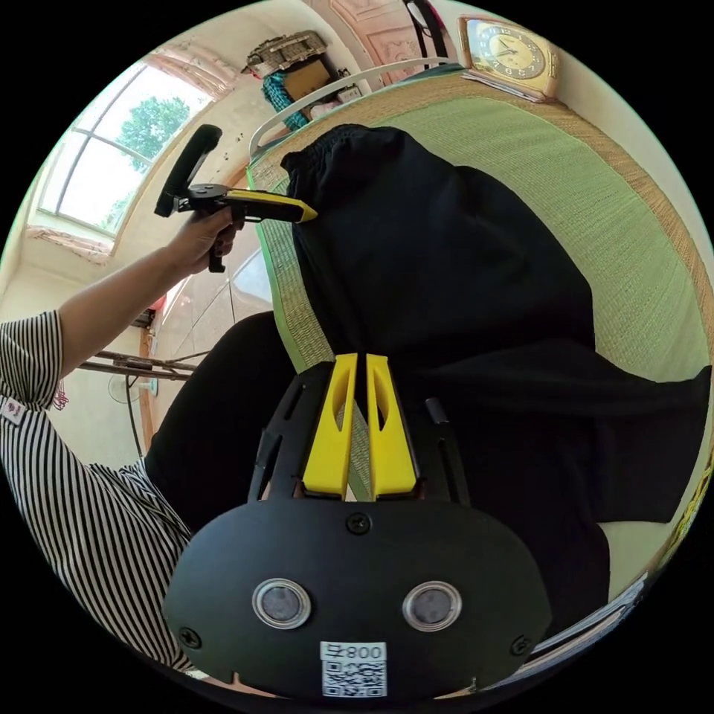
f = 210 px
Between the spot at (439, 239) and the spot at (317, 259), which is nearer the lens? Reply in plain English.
Between the spot at (317, 259) and the spot at (439, 239), the one more in the foreground is the spot at (439, 239).

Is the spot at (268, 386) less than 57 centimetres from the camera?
Yes.

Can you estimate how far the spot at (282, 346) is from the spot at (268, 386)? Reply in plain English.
A string stretched from the spot at (268, 386) to the spot at (282, 346) would measure 5.6 centimetres.

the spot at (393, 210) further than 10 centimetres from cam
Yes.

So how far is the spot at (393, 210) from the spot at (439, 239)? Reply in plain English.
The distance from the spot at (393, 210) to the spot at (439, 239) is 8.0 centimetres.

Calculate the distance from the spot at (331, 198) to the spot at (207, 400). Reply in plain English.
The segment joining the spot at (331, 198) and the spot at (207, 400) has a length of 34.8 centimetres.

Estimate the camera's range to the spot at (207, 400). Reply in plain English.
The spot at (207, 400) has a depth from the camera of 23.0 centimetres.

